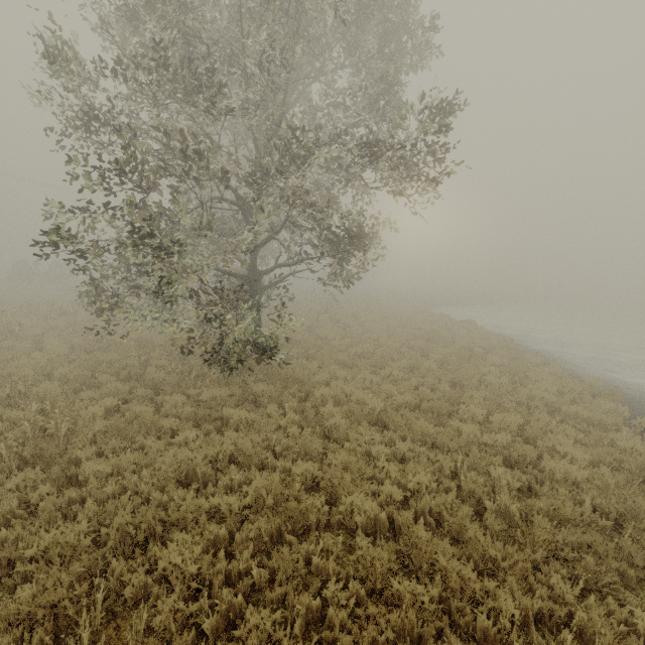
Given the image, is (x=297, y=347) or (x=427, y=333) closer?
(x=297, y=347)

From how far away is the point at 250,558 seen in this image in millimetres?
4543

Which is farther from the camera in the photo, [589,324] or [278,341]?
[589,324]

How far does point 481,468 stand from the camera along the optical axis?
6492 mm

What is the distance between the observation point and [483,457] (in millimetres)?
7117

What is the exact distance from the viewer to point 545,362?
16266 mm

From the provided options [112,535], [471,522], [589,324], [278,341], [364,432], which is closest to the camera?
[112,535]

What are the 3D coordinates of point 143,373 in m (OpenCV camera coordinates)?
(-6.08, 1.73, 10.96)

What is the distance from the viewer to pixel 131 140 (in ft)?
24.7

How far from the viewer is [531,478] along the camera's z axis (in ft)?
20.8

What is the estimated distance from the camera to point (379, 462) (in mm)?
6781

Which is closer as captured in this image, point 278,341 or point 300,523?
point 300,523

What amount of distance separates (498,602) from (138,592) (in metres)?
4.30

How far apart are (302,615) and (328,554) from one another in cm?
109

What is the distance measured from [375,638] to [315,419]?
16.5ft

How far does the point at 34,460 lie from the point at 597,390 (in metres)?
17.4

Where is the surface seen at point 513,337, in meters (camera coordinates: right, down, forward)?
(13.44, 1.03, 22.69)

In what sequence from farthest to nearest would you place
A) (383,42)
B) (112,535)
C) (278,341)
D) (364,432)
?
1. (383,42)
2. (278,341)
3. (364,432)
4. (112,535)

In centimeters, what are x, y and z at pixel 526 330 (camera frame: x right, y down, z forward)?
(1685, 62, 2662)

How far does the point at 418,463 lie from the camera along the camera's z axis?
6.71 metres

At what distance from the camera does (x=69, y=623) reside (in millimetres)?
3506
